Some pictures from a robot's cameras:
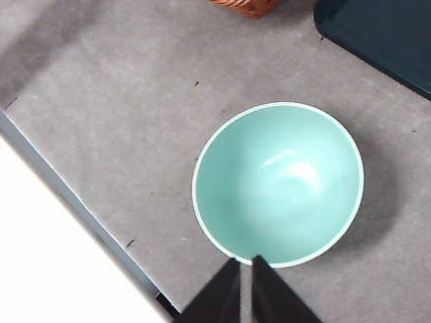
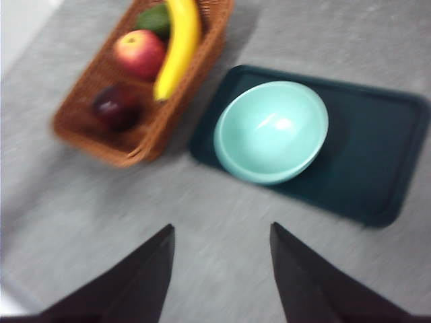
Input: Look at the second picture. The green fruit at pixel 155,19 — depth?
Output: The depth of the green fruit at pixel 155,19 is 18.8 in.
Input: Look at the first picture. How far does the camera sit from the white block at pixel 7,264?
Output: Looking through the camera, the white block at pixel 7,264 is about 16.4 in away.
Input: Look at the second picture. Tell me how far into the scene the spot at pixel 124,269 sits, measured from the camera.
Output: Looking through the camera, the spot at pixel 124,269 is about 3.4 in away.
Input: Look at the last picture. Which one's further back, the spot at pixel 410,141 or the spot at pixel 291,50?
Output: Of the spot at pixel 410,141 and the spot at pixel 291,50, the more distant from the viewpoint is the spot at pixel 291,50.
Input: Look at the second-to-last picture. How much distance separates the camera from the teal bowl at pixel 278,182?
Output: The depth of the teal bowl at pixel 278,182 is 14.1 in.
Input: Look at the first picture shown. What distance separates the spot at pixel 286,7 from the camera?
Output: The camera is separated from the spot at pixel 286,7 by 16.5 in.
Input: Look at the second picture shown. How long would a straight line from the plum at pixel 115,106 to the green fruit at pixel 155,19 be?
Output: The distance separating the plum at pixel 115,106 and the green fruit at pixel 155,19 is roughly 6.2 in.
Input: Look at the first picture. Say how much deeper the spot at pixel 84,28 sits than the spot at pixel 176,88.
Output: The depth gap between the spot at pixel 176,88 and the farther spot at pixel 84,28 is 2.7 in.
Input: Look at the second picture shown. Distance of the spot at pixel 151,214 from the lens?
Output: The distance between the lens and the spot at pixel 151,214 is 16.0 in.
